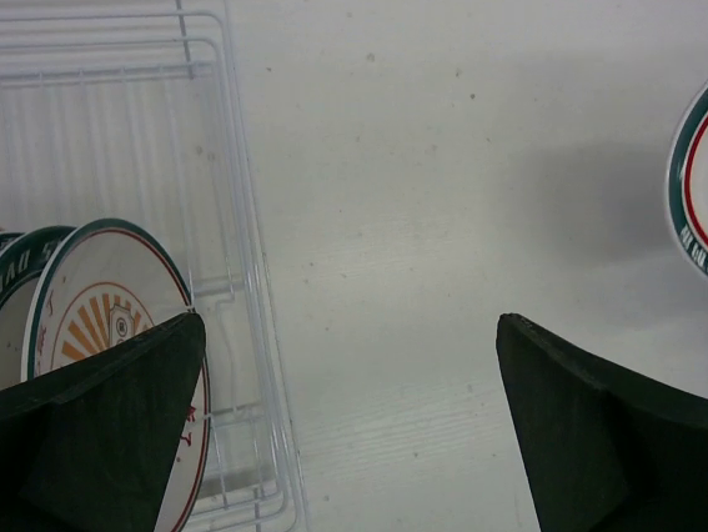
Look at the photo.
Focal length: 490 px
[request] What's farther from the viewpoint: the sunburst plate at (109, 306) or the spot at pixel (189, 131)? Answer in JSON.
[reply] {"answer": "spot at pixel (189, 131)"}
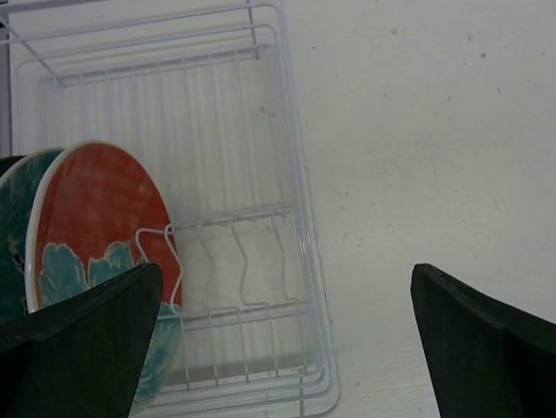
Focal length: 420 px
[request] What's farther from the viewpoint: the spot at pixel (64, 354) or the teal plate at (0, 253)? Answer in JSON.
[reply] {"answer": "teal plate at (0, 253)"}
